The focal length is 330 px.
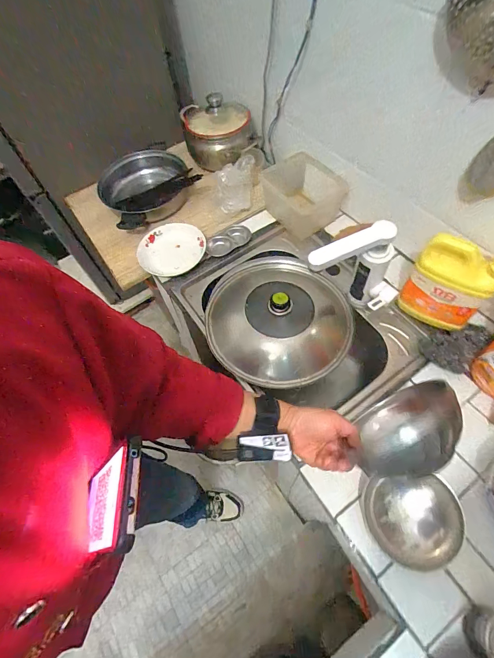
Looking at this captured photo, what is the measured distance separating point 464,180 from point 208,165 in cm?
69.2

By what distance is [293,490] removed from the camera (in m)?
1.243

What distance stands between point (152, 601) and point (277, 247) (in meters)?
1.260

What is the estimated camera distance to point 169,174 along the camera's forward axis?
3.368ft

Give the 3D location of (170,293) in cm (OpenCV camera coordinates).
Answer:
(-20.1, -9.3, 86.0)

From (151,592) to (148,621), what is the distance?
0.254 ft

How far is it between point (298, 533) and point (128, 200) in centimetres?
128.0

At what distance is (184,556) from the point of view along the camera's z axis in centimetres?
118.7

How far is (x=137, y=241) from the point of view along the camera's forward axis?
921 millimetres

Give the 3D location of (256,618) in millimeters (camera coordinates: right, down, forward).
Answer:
(32, 962, 1091)

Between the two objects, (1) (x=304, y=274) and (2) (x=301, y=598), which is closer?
(1) (x=304, y=274)

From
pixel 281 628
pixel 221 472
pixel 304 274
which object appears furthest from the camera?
pixel 221 472

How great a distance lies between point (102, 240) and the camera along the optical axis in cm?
92.7

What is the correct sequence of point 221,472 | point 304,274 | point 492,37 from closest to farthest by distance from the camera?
point 492,37
point 304,274
point 221,472

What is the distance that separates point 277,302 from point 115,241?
0.517m

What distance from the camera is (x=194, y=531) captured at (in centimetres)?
121.2

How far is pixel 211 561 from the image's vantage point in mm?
1178

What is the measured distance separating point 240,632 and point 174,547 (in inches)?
13.24

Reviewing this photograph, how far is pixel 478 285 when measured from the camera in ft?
1.981

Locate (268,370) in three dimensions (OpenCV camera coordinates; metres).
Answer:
(0.048, 0.095, 0.740)

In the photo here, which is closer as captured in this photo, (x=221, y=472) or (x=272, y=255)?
(x=272, y=255)

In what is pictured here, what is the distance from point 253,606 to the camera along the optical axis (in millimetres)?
1107

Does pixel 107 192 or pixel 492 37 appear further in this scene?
pixel 107 192
